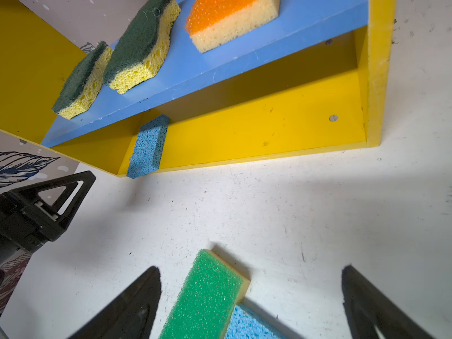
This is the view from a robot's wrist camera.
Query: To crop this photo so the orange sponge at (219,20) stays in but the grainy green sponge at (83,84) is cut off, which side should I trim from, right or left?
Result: left
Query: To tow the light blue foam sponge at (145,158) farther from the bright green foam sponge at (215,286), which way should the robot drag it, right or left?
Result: left
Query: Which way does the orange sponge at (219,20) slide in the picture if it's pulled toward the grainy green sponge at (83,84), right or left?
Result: left
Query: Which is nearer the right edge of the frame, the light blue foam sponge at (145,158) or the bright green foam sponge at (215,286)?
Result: the bright green foam sponge
